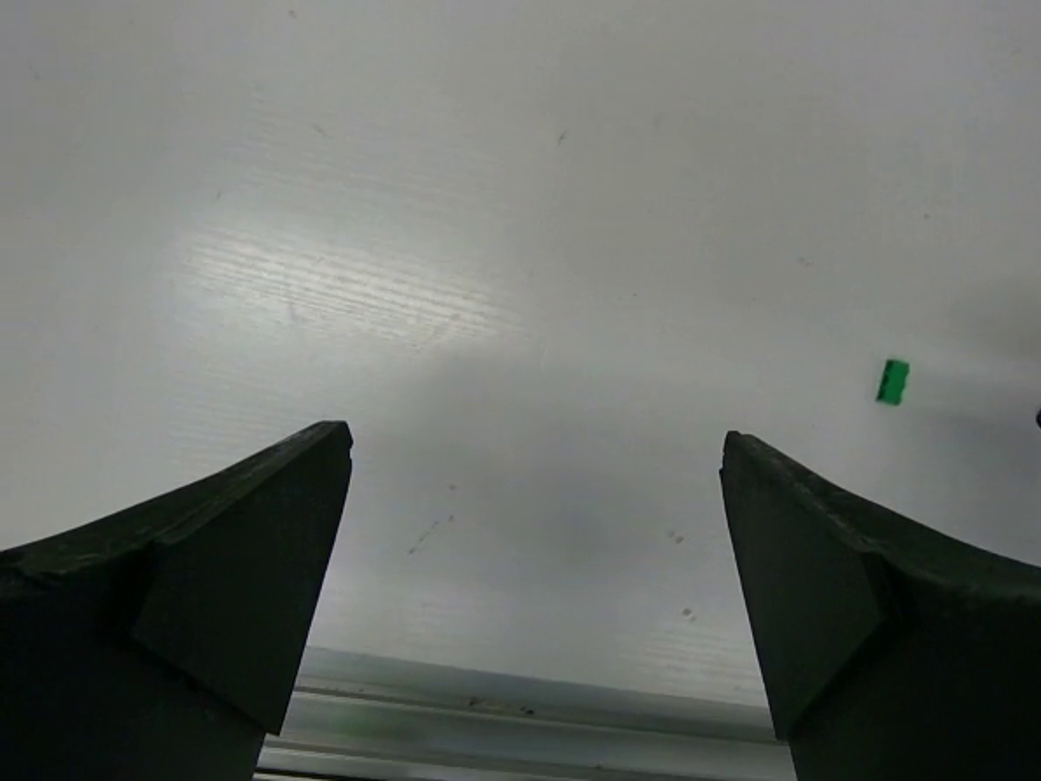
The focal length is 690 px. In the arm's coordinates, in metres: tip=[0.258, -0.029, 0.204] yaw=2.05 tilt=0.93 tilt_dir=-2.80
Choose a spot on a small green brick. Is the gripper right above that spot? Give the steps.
Small green brick: at (896, 370)
Going straight down, the gripper lands at: (481, 413)
Offset right in the picture ≈ 0.223 m
Offset up in the picture ≈ 0.024 m
Picture right, in the arm's axes = (cos(yaw), sin(yaw)) = (cos(2.05), sin(2.05)) = (-0.461, 0.887)
Picture up, in the arm's axes = (-sin(yaw), cos(yaw)) = (-0.887, -0.461)
Move = offset right × picture right + offset up × picture up = 0.223 × (-0.461, 0.887) + 0.024 × (-0.887, -0.461) = (-0.124, 0.187) m
Target = tip + move = (0.258, -0.029) + (-0.124, 0.187) = (0.134, 0.158) m
Distance to move = √((-0.124)² + 0.187²) = 0.224 m
Lined up (within 0.02 m)? 0.224 ≥ 0.02, so no
